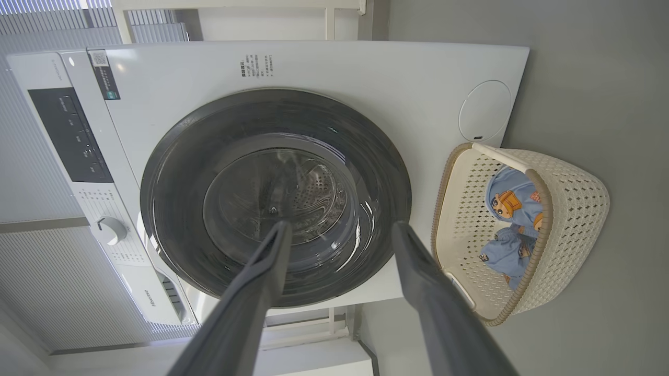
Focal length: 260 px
Prompt: Pick the nearer of the spot at pixel (230, 26) and the spot at pixel (366, 103).
Response: the spot at pixel (366, 103)

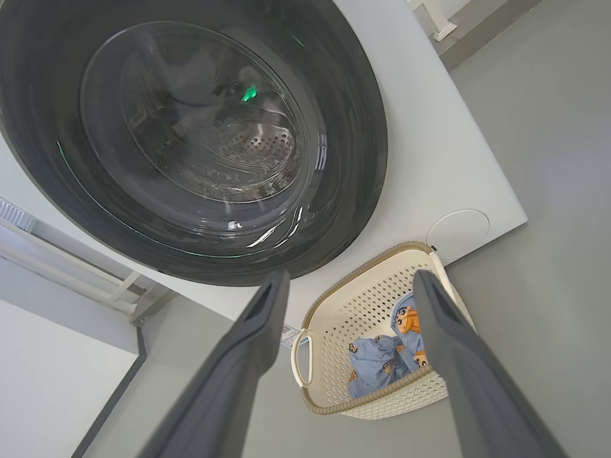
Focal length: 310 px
Prompt: Pick the nearer of the spot at pixel (610, 156) and the spot at pixel (607, 280).
Response: the spot at pixel (607, 280)

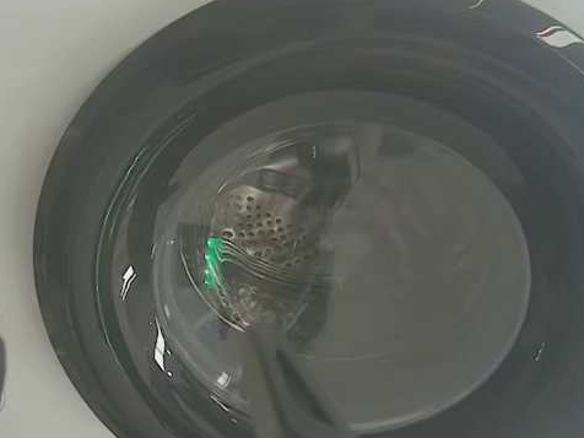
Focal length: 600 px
Prompt: Pick the nearer of the spot at pixel (389, 27) and the spot at pixel (167, 242).
Response: the spot at pixel (389, 27)

